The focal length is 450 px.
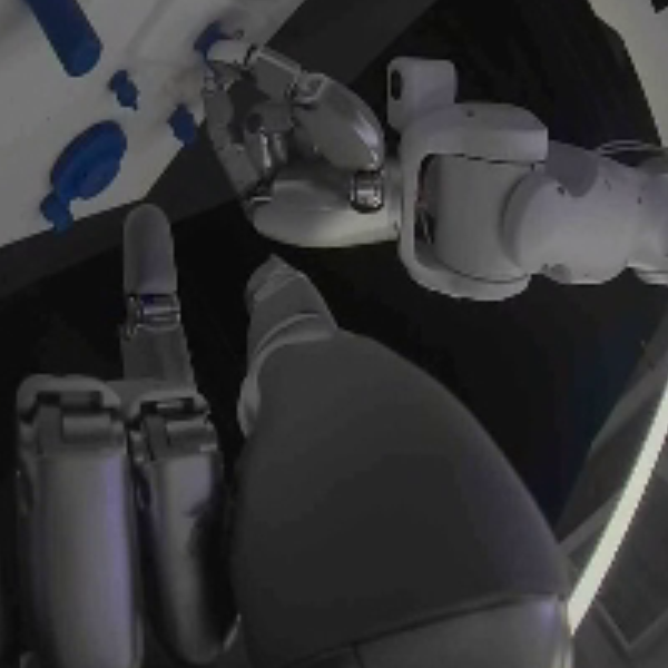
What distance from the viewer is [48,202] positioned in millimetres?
280

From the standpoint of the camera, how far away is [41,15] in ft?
0.406

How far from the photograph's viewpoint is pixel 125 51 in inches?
8.92

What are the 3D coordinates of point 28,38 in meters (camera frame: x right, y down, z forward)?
(-0.125, -0.103, 0.145)

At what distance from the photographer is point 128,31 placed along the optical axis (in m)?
0.214

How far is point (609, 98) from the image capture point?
159.4 centimetres

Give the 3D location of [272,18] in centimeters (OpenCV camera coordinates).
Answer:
(-4.4, -20.9, 33.5)

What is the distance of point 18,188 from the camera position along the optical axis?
242 mm

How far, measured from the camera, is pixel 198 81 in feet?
1.095

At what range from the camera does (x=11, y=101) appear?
168mm

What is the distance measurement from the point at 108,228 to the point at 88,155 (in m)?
0.218

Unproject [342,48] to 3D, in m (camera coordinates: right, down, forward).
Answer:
(0.020, -0.306, 0.563)

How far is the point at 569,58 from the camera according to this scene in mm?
1476
